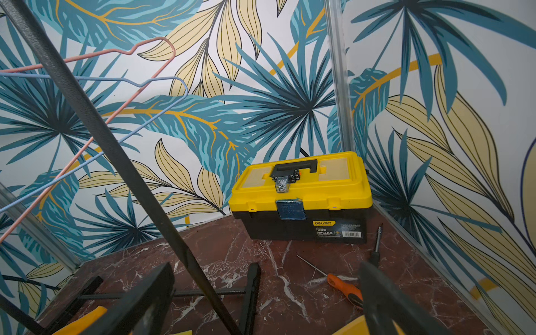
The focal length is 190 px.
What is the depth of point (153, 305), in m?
0.080
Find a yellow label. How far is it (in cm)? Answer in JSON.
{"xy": [315, 222], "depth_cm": 47.8}
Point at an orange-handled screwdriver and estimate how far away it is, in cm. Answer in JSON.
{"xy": [350, 291], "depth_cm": 37.4}
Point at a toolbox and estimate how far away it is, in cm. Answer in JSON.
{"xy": [304, 199], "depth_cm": 44.2}
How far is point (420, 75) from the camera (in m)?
0.335
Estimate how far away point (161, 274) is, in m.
0.086
